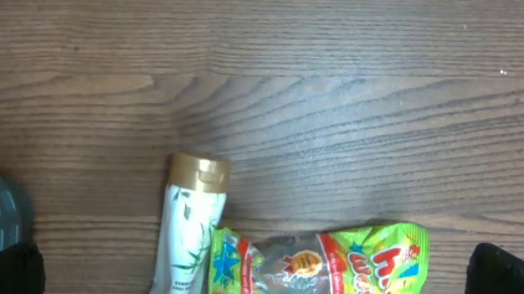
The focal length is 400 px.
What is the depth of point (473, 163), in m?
0.35
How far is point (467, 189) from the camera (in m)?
0.35
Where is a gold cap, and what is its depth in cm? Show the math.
Position in the image: (200, 171)
Edges: (171, 168), (228, 177)
Size in pixels = √((228 - 171)² + (177 - 168)²) = 58 px
True size ≈ 4.5 cm
Distance = focal length × true size / size in pixels = 400 × 4.5 / 58 = 31.0 cm
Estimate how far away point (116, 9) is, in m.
0.36
